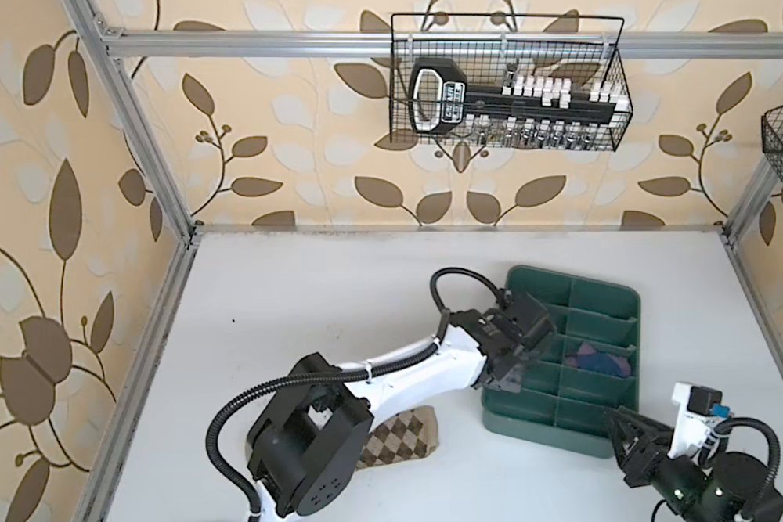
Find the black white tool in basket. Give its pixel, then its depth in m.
(524, 110), 0.840 m
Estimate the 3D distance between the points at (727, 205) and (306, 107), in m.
0.882
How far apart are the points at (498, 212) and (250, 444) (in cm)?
81.8
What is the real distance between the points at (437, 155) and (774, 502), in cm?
78.9
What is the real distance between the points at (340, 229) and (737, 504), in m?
0.898
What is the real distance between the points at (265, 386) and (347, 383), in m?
0.084
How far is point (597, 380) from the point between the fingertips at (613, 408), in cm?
14.1
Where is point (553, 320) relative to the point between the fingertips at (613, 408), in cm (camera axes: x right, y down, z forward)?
-9.0, -12.1, -3.8
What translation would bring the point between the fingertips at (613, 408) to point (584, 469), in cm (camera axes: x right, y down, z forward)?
-0.8, 11.9, 11.3
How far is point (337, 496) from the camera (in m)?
0.564
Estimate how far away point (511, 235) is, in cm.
121.9
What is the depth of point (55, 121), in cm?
85.5
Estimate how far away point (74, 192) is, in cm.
90.6
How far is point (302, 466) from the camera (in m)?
0.525
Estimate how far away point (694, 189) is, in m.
1.181
